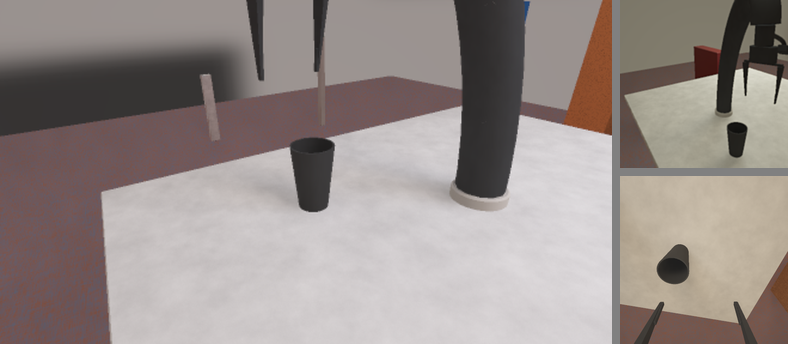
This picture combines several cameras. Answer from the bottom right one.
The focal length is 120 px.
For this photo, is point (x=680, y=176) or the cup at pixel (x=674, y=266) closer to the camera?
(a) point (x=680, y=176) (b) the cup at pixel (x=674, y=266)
a
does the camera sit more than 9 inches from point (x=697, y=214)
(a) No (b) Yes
b
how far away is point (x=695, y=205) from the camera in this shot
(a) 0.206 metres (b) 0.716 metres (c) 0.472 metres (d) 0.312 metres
d
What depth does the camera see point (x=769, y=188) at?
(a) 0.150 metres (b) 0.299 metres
b
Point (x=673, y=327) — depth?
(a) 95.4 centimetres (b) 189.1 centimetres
b
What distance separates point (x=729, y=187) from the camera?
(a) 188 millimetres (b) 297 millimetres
b
